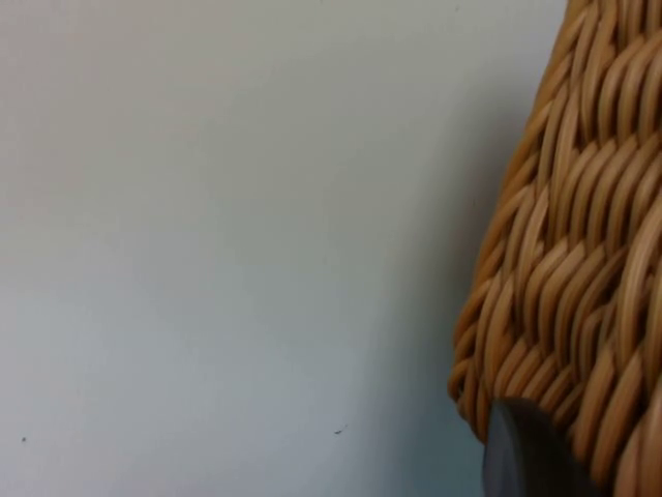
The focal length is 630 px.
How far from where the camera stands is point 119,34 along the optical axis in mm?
161

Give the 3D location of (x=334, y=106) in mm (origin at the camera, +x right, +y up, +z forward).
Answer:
(0, 50, 206)

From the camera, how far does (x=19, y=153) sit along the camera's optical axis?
15.2 centimetres

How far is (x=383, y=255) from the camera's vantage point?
0.758 feet

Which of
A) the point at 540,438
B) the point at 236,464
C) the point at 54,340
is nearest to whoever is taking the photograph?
the point at 540,438

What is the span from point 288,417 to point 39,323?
3.49 inches

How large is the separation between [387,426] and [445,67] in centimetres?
13.6

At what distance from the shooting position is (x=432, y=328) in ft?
0.828

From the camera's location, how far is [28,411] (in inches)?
6.45

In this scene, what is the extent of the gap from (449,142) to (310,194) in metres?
0.067

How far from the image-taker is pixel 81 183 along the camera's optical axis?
16.3 cm

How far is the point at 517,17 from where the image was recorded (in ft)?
0.835

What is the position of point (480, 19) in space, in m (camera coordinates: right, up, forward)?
(0.055, 0.091, 0.242)

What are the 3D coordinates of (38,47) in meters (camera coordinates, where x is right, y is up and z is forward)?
(-0.070, 0.050, 0.150)

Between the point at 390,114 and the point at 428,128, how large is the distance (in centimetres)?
2.0

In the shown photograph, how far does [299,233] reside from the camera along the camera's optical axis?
0.206 m

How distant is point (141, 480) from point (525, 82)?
20.9 cm

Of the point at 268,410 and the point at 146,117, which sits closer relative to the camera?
the point at 146,117

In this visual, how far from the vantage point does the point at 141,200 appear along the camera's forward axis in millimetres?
172

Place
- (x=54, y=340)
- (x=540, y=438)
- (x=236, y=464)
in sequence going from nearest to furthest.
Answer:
1. (x=540, y=438)
2. (x=54, y=340)
3. (x=236, y=464)

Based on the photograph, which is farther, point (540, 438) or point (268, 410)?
point (268, 410)

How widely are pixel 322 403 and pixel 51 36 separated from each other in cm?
14.1
